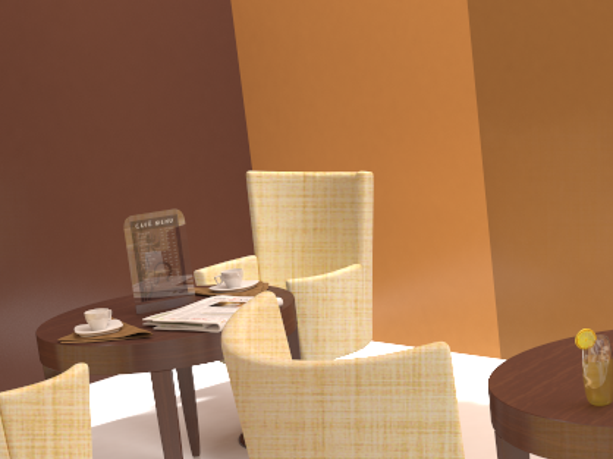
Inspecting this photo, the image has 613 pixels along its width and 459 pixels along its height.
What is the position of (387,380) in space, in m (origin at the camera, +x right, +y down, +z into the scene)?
(0.13, 0.25, 2.10)

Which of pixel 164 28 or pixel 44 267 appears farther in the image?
pixel 164 28

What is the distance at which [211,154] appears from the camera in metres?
6.34

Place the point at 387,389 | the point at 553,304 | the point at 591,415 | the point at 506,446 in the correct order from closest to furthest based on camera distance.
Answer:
1. the point at 387,389
2. the point at 591,415
3. the point at 506,446
4. the point at 553,304

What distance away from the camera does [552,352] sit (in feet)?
10.7

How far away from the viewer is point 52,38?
5.73 metres

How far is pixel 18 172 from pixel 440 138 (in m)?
1.82

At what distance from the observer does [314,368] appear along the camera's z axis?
2.16 metres

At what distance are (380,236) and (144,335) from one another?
208cm

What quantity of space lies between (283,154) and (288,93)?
12.0 inches

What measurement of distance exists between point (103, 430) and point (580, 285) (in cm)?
207

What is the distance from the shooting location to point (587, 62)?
4887mm

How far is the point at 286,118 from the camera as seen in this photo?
624 centimetres

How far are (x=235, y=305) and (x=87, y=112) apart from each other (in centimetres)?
201

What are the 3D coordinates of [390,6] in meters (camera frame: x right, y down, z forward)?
(0.36, -0.95, 5.59)

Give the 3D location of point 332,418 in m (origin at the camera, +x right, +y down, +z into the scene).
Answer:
(0.04, 0.32, 2.17)

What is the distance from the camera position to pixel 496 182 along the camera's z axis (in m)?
5.33

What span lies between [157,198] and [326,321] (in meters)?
1.66

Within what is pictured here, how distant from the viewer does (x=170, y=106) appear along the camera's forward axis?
20.2 feet

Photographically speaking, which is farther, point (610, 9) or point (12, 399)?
point (610, 9)

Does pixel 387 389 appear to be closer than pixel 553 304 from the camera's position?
Yes

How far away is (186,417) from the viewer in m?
4.81

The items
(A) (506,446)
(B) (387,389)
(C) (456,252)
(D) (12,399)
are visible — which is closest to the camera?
(B) (387,389)
